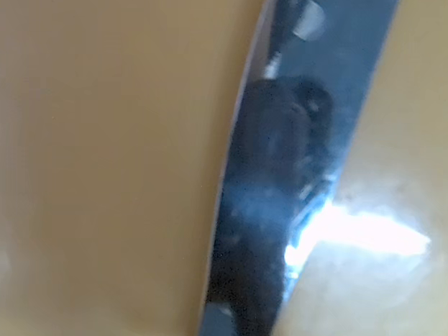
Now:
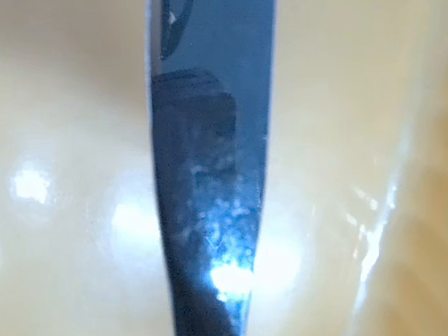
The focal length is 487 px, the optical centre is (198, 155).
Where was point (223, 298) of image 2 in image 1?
moved
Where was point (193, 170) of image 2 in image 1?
moved
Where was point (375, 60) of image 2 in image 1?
out of view
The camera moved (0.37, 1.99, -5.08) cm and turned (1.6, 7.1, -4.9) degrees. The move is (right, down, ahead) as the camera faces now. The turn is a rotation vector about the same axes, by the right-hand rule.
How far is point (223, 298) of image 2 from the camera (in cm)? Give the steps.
In image 1: it moved, so can't triangulate
Estimated depth ~ 7.6 cm
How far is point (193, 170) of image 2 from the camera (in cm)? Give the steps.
In image 1: it moved, so can't triangulate
Estimated depth ~ 7.0 cm
